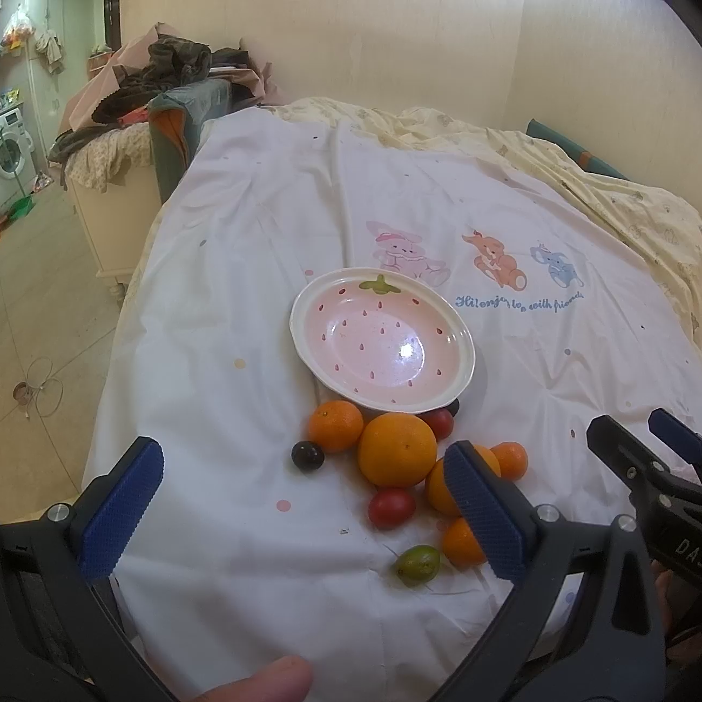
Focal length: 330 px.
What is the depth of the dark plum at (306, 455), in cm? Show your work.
Actual size ≈ 2.6 cm
Opposite edges: (295, 444), (319, 468)
Size in pixels = √((319 − 295)² + (468 − 444)²) = 34 px
Distance from the camera = focal length × actual size / size in pixels = 330 × 2.6 / 34 = 25.2 cm
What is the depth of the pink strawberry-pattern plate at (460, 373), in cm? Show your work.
Actual size ≈ 19.8 cm
Opposite edges: (295, 299), (470, 382)
Size in pixels = √((470 − 295)² + (382 − 299)²) = 194 px
Distance from the camera = focal length × actual size / size in pixels = 330 × 19.8 / 194 = 33.7 cm
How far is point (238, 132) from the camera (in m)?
0.559
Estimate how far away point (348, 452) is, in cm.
26.0
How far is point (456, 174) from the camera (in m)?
0.697
